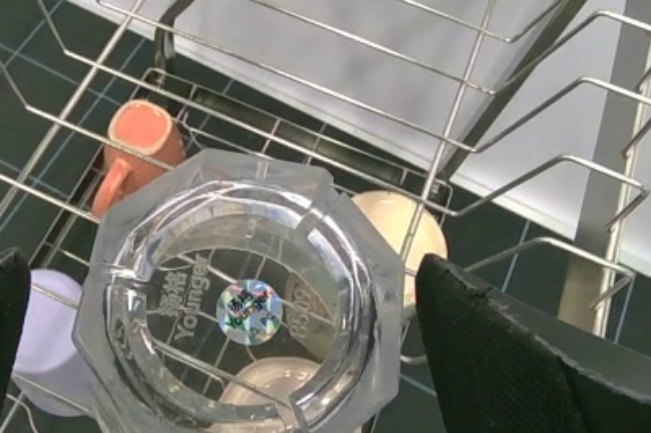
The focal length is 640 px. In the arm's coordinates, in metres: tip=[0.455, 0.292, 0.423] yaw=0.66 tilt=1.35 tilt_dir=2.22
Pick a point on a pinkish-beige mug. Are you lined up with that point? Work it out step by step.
Pinkish-beige mug: at (140, 127)
Spot straight below the gripper: (219, 261)
Gap right in the picture ≈ -0.052 m
Gap up in the picture ≈ 0.196 m
Picture right, in the arm's axes = (cos(yaw), sin(yaw)) = (cos(0.66), sin(0.66)) = (0.790, 0.613)
Picture up, in the arm's axes = (-sin(yaw), cos(yaw)) = (-0.613, 0.790)
Move = gap right * picture right + gap up * picture up = -0.052 * (0.790, 0.613) + 0.196 * (-0.613, 0.790) = (-0.161, 0.123) m
Goal = tip + move = (0.455, 0.292) + (-0.161, 0.123) = (0.294, 0.415) m
Distance to move = sqrt((-0.161)^2 + 0.123^2) = 0.203 m
Lined up (within 0.02 m)? 0.203 >= 0.02, so no
